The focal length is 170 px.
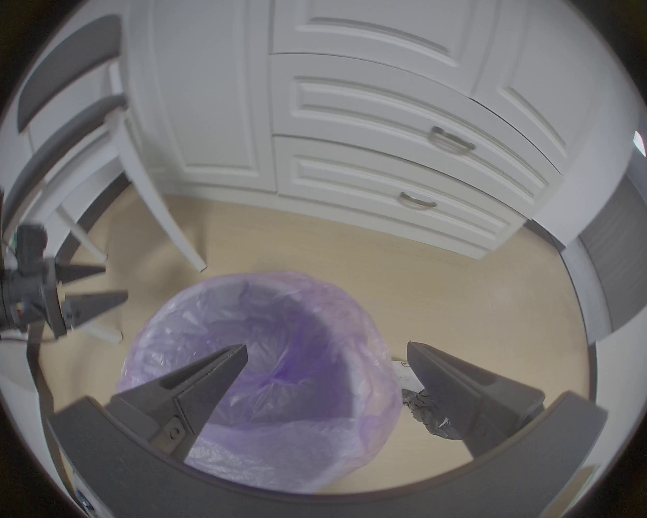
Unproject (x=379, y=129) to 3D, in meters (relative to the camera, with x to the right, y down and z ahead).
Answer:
(0.119, -0.274, 0.307)

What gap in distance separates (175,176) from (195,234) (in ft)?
0.856

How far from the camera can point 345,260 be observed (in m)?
0.500

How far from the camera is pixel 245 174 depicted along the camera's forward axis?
0.464 m

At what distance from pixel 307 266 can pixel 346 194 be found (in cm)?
22.8

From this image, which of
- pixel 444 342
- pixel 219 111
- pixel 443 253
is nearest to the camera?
pixel 219 111

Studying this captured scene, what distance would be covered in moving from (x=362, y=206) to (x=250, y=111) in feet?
1.264

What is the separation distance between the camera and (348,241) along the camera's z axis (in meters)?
0.539

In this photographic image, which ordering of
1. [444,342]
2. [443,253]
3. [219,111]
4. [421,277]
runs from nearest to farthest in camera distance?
[219,111]
[444,342]
[421,277]
[443,253]

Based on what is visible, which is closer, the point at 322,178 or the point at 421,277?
the point at 322,178

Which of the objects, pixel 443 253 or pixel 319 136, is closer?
pixel 319 136

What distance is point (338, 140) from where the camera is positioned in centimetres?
34.7

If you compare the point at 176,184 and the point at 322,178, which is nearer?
the point at 322,178

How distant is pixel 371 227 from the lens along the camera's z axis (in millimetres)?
570

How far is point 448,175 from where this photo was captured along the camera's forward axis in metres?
0.348

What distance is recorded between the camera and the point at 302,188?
0.479 meters

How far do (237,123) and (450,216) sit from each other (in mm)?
636

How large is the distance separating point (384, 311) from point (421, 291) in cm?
14.3

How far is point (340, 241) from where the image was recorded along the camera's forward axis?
21.09 inches

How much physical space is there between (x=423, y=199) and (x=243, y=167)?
519mm

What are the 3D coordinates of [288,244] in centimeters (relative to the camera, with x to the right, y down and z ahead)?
(-10.4, -4.4, 51.0)

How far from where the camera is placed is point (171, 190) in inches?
22.02

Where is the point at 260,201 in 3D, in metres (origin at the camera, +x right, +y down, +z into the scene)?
(-0.215, -0.198, 0.560)
